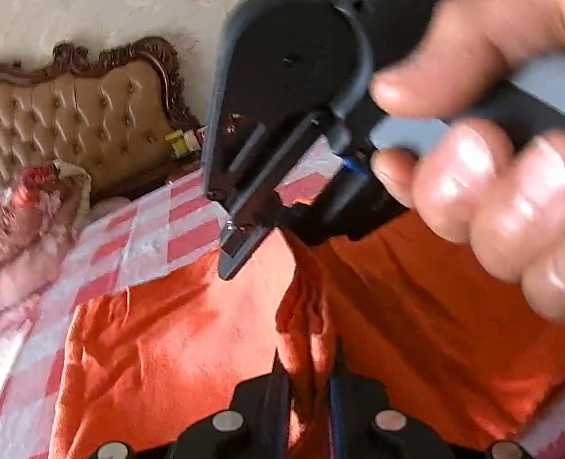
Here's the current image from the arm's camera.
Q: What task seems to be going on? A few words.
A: Handling or folding orange cloth
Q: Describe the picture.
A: A hand holds a black gripper device over orange fabric on a bed with a red and white checked cover, with a tufted, carved-frame headboard behind.
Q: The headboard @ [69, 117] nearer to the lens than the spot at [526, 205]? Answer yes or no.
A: No
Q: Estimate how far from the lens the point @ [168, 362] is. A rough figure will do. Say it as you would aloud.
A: Nineteen centimetres
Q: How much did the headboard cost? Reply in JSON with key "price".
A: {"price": "can't tell from the photo"}
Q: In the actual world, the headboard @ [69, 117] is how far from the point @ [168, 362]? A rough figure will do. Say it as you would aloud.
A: One hundred sixty-one centimetres
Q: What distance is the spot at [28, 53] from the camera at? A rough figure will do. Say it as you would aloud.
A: One hundred thirty-three centimetres
